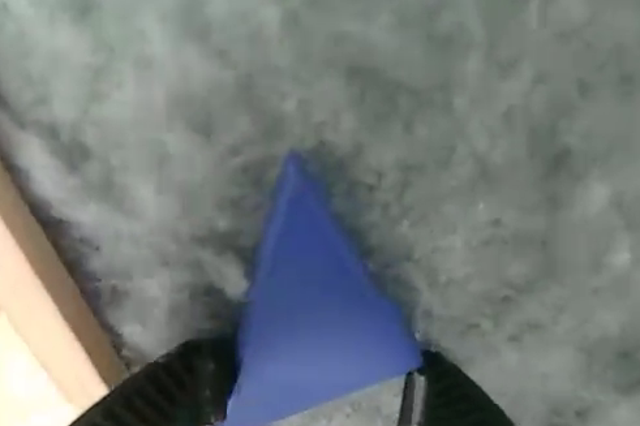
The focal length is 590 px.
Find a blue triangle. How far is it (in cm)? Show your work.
Pixel: (323, 336)
Edges: (247, 294), (412, 335)
Size in the image = sqrt((412 - 247)^2 + (335 - 294)^2) = 170 px
Real size ≈ 3.1 cm
Distance = focal length * real size / size in the image = 590 * 3.1 / 170 = 10.8 cm
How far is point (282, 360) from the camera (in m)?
0.108
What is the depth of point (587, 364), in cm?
11.5
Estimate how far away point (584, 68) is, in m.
0.084
